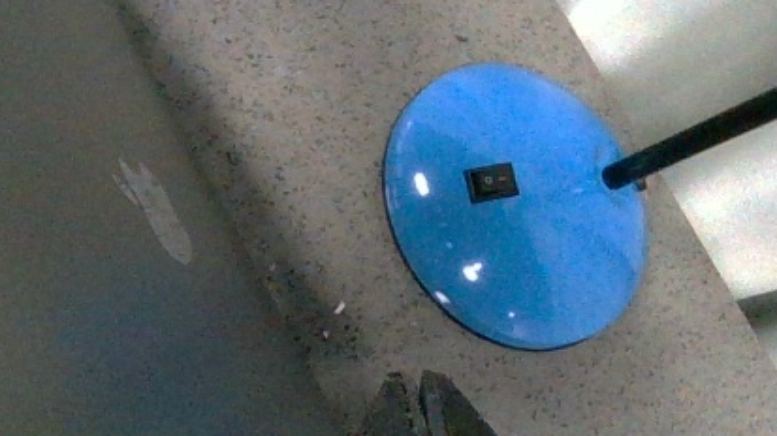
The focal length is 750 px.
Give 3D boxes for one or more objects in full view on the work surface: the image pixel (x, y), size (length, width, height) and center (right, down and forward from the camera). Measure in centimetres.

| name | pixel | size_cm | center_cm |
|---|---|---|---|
| blue round disc | [499, 205] | [13.2, 11.7, 3.5] | [5.8, -0.7, 33.9] |

